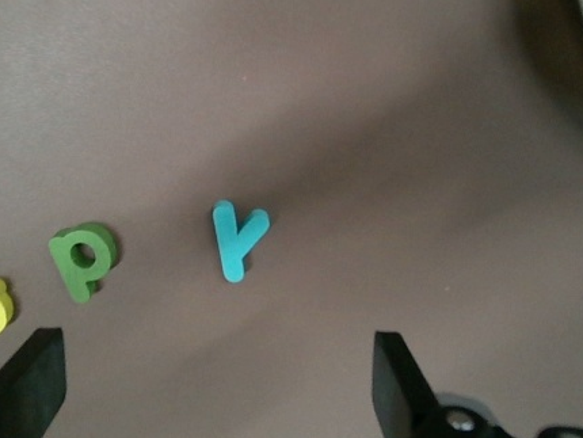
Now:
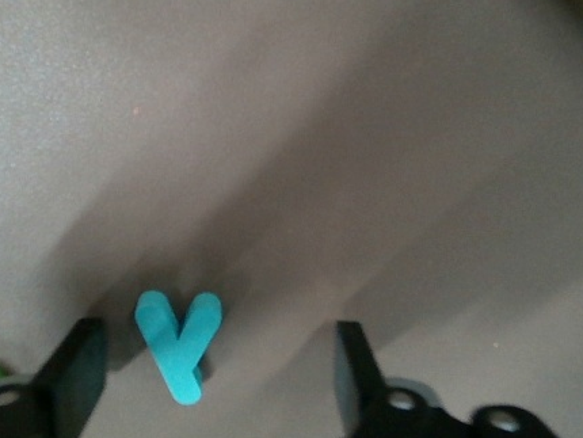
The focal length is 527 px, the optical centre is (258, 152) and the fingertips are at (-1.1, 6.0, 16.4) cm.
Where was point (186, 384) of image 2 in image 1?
[235, 267]
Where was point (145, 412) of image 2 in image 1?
[202, 284]
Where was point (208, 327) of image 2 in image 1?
[258, 231]
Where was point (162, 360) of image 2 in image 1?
[223, 247]
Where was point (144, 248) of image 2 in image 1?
[227, 171]
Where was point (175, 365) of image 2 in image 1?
[231, 253]
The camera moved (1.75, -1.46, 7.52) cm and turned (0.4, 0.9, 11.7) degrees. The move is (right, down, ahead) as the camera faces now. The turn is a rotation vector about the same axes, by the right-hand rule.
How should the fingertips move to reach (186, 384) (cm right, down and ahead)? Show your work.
Match in image 1: (235, 267)
Lens distortion: small
Corrected for the turn = (235, 267) rotated by (-0.4, -0.9, -11.7) degrees = (251, 274)
Shift in y = 274 − 384 = -110 px
Pixels from centre = 274 − 152 = 122 px
Depth = (focal length × move down − pixels from centre × move ahead) ÷ shift = (527 × (-1.46) − 122 × 7.52) ÷ (-110) = (-769.42 − 917.44) ÷ (-110) = -1686.86 ÷ (-110) = 15.3 cm
Right of the camera = (x − centre x) × depth ÷ focal length = (186 − 258) × 15.3 ÷ 527 = -2.1 cm
Down from the camera = (y − centre y) × depth ÷ focal length = (384 − 152) × 15.3 ÷ 527 = 6.7 cm
Offset = (right, down, depth) − fingertips = (-2.1, 6.7, 15.3) − (-1.1, 6.0, 16.4) = (-1.0, 0.7, -1.1) cm
Between the fingers? yes
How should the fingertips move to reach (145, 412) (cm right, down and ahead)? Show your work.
Match in image 1: (202, 284)
Lens distortion: small
Corrected for the turn = (202, 284) rotated by (-0.4, -0.9, -11.7) degrees = (222, 298)
Shift in y = 298 − 412 = -114 px
Pixels from centre = 298 − 152 = 146 px
Depth = (focal length × move down − pixels from centre × move ahead) ÷ shift = (527 × (-1.46) − 146 × 7.52) ÷ (-114) = (-769.42 − 1097.92) ÷ (-114) = -1867.34 ÷ (-114) = 16.4 cm
Right of the camera = (x − centre x) × depth ÷ focal length = (145 − 258) × 16.4 ÷ 527 = -3.5 cm
Down from the camera = (y − centre y) × depth ÷ focal length = (412 − 152) × 16.4 ÷ 527 = 8.1 cm
Offset = (right, down, depth) − fingertips = (-3.5, 8.1, 16.4) − (-1.1, 6.0, 16.4) = (-2.4, 2.1, 0.0) cm
Between the fingers? no
